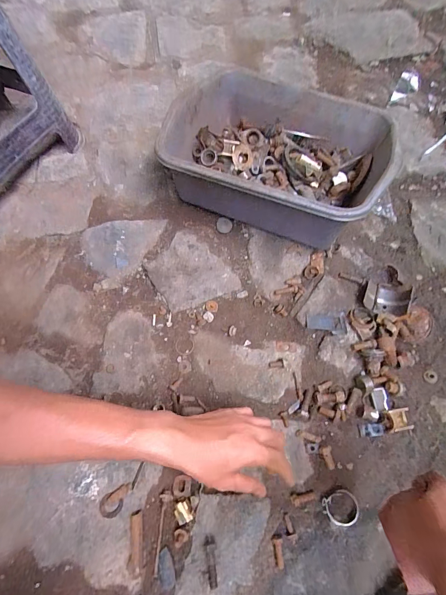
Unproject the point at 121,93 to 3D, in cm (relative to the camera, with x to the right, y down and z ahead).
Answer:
(-22.1, -44.6, 68.9)

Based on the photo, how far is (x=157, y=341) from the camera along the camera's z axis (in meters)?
0.480

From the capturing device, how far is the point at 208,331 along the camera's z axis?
48.4cm

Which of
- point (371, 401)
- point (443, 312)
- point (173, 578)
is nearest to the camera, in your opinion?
point (173, 578)

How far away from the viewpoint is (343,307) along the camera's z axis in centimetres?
49.3

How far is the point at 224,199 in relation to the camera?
54.4 cm

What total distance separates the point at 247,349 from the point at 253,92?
440mm

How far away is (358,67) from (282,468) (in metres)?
0.833

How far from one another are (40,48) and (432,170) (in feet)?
3.010

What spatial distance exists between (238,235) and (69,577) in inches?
20.29

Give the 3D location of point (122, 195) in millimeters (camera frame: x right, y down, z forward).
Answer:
(-184, -187, 580)

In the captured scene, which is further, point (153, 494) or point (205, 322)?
point (205, 322)

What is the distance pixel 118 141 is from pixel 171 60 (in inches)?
10.63

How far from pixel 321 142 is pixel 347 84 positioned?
0.265 meters

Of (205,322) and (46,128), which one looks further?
(46,128)

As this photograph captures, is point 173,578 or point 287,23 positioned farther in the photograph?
point 287,23

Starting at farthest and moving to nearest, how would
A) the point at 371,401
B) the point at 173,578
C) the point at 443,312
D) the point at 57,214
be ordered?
the point at 57,214, the point at 443,312, the point at 371,401, the point at 173,578

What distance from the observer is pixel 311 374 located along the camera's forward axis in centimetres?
46.0

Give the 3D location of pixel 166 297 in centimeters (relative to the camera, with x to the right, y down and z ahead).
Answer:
(-8.9, 0.0, 49.4)

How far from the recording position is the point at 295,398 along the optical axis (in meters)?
0.443

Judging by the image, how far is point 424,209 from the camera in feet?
1.870

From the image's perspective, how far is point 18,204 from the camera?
22.12 inches

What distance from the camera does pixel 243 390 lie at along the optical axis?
0.450 metres
